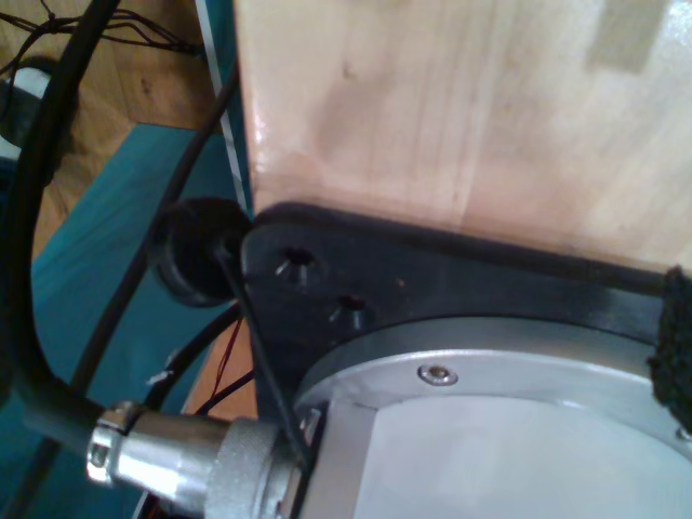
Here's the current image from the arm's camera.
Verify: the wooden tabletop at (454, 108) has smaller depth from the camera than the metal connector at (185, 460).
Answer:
Yes.
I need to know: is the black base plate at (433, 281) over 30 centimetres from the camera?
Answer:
No.
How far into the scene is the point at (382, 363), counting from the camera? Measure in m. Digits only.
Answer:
0.141
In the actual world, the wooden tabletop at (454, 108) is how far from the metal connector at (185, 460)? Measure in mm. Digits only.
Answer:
97
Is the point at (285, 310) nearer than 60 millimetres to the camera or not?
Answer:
No.
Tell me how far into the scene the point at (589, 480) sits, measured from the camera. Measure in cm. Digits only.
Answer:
13.2
